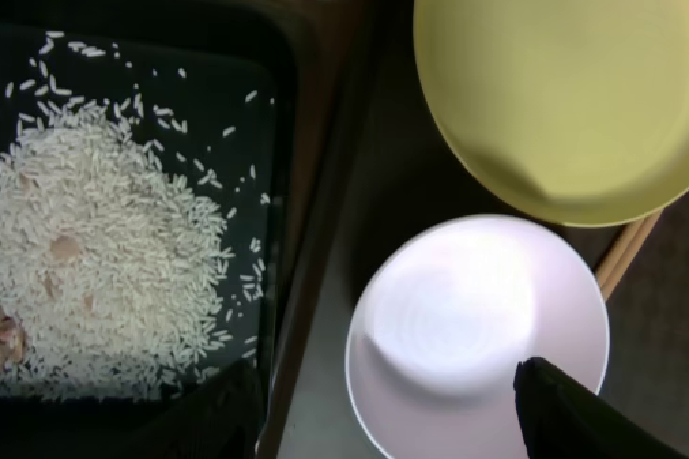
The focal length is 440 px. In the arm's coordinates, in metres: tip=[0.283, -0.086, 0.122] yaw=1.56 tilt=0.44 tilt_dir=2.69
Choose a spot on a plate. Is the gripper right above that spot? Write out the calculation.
Plate: pixel (587, 72)
Going straight down, the gripper lands at: (332, 275)
Gap right in the picture ≈ 0.135 m
Gap up in the picture ≈ 0.108 m
Picture right, in the arm's axes = (cos(yaw), sin(yaw)) = (cos(1.56), sin(1.56)) = (0.011, 1.000)
Picture up, in the arm's axes = (-sin(yaw), cos(yaw)) = (-1.000, 0.011)
Move = gap right × picture right + gap up × picture up = 0.135 × (0.011, 1.000) + 0.108 × (-1.000, 0.011) = (-0.107, 0.136) m
Target = tip + move = (0.283, -0.086) + (-0.107, 0.136) = (0.176, 0.050) m
Length of the move = √((-0.107)² + 0.136²) = 0.173 m
Lined up (within 0.02 m)? 0.173 ≥ 0.02, so no
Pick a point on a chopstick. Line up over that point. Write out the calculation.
Chopstick: pixel (629, 243)
Going straight down, the gripper lands at: (332, 275)
Gap right in the picture ≈ 0.168 m
Gap up in the picture ≈ 0.016 m
Picture right, in the arm's axes = (cos(yaw), sin(yaw)) = (cos(1.56), sin(1.56)) = (0.011, 1.000)
Picture up, in the arm's axes = (-sin(yaw), cos(yaw)) = (-1.000, 0.011)
Move = gap right × picture right + gap up × picture up = 0.168 × (0.011, 1.000) + 0.016 × (-1.000, 0.011) = (-0.014, 0.168) m
Target = tip + move = (0.283, -0.086) + (-0.014, 0.168) = (0.269, 0.082) m
Length of the move = √((-0.014)² + 0.168²) = 0.169 m
Lined up to begin with (within 0.02 m)? 0.169 ≥ 0.02, so no
